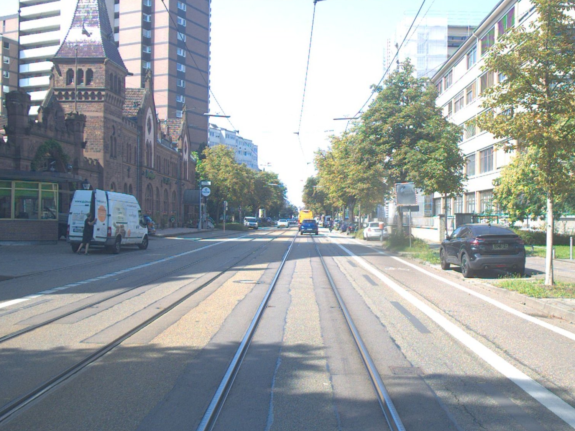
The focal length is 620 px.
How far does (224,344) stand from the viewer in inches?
306

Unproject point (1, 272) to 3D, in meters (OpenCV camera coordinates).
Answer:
(-8.13, 1.55, 18.13)

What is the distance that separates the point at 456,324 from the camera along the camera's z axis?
9425 millimetres

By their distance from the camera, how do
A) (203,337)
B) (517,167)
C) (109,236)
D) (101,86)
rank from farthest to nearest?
1. (101,86)
2. (517,167)
3. (109,236)
4. (203,337)

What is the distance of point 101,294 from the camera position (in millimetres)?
12855

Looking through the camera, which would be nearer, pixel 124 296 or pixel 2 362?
pixel 2 362

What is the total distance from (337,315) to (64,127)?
39.8 m

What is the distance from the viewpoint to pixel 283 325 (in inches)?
362

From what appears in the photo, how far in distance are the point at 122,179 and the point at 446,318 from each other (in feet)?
136

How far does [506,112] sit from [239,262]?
11103mm

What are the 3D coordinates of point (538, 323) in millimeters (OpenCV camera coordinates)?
(4129, 1690, 9954)

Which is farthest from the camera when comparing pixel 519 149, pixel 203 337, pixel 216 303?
pixel 519 149

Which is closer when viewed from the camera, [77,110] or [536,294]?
[536,294]

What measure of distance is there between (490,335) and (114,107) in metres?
42.3

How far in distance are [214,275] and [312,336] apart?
9.34 m

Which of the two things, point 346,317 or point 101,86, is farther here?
point 101,86

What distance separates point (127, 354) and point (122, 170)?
140ft

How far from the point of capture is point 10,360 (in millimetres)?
6851

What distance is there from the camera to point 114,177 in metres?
46.7

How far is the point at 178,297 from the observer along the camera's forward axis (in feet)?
40.8

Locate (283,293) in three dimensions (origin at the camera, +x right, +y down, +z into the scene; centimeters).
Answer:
(-8, 158, 1318)

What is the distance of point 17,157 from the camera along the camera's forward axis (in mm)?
35198

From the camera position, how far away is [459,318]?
10.1 metres
